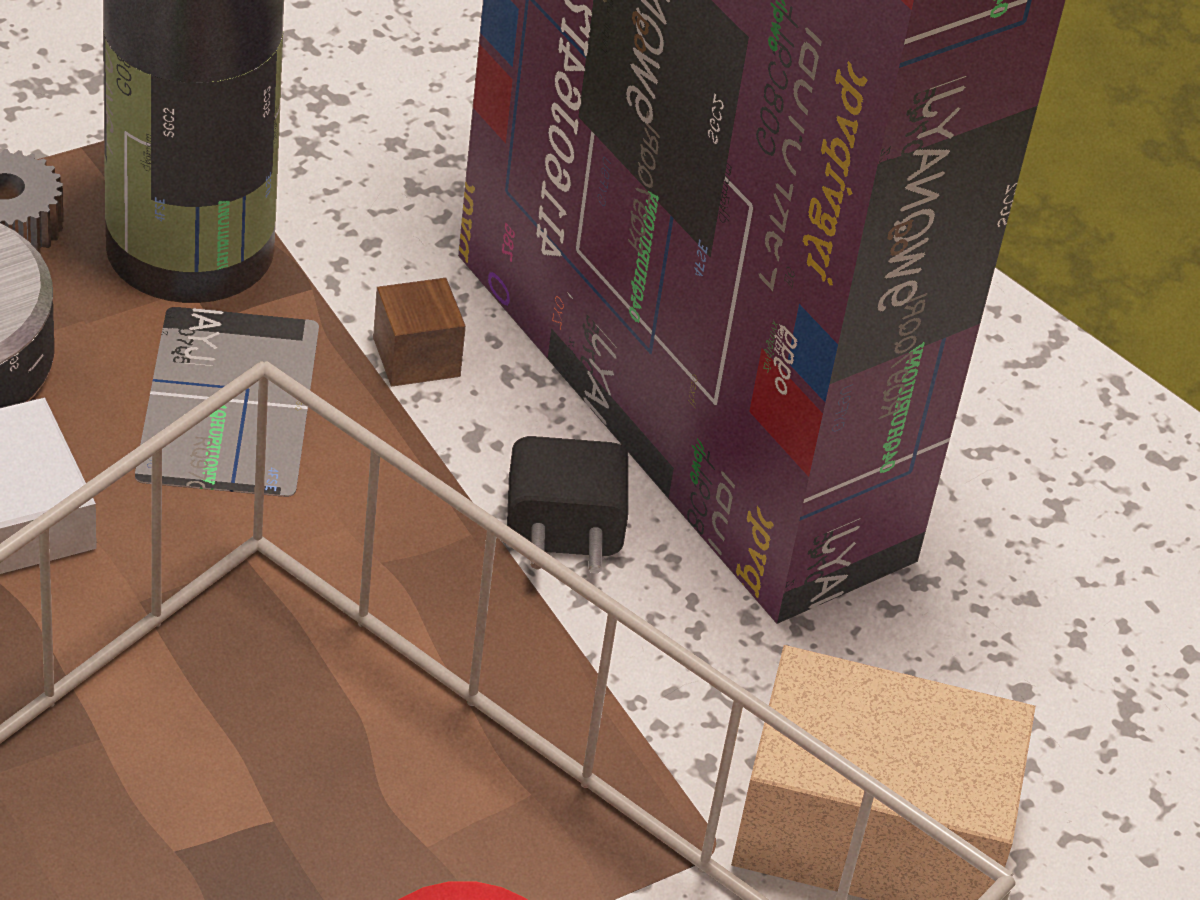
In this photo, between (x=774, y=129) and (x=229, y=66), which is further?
(x=229, y=66)

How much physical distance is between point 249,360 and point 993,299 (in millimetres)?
276

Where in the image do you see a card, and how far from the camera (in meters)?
[230,432], 1.055 meters

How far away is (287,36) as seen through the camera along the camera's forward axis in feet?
3.969

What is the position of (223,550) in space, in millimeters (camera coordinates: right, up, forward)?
(-124, -33, 1019)

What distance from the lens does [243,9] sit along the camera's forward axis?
3.345 ft

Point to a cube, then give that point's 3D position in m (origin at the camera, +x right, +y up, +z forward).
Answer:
(418,331), at (-0.062, 0.041, 1.065)

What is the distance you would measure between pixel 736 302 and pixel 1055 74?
1471 mm

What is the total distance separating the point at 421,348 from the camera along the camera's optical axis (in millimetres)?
1071

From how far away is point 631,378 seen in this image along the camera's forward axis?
1.049 m

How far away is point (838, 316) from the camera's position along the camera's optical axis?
925 millimetres

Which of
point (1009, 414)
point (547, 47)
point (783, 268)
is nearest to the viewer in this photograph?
point (783, 268)

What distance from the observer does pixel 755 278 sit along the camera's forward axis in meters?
0.958

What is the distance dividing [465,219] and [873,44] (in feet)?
0.931

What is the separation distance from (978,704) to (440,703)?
0.170 metres

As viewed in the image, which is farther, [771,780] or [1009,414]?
[1009,414]

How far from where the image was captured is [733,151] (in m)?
0.943

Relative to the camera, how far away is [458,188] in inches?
45.57

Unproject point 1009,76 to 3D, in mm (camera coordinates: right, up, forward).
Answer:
(117, 107, 888)
